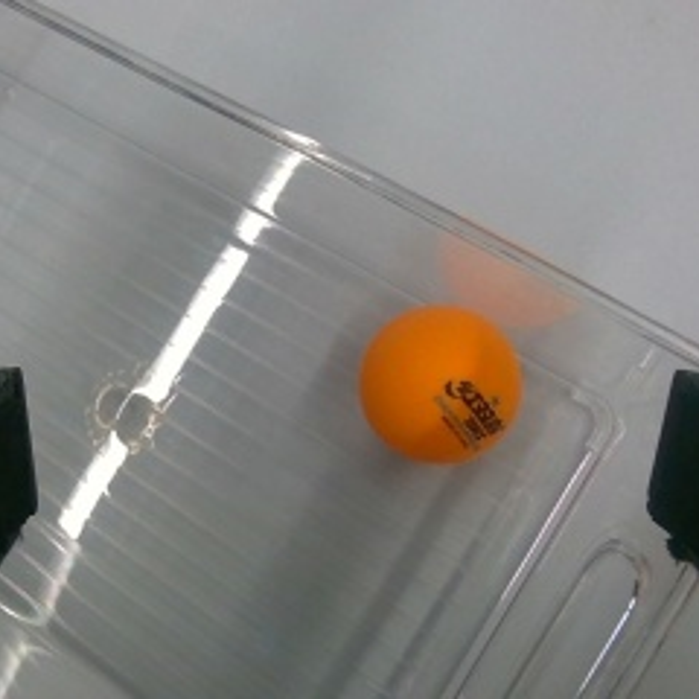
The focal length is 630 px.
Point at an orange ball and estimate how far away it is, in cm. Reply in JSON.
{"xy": [441, 371], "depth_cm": 14.9}
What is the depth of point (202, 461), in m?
0.198
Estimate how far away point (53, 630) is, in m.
0.203
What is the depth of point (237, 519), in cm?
19.5
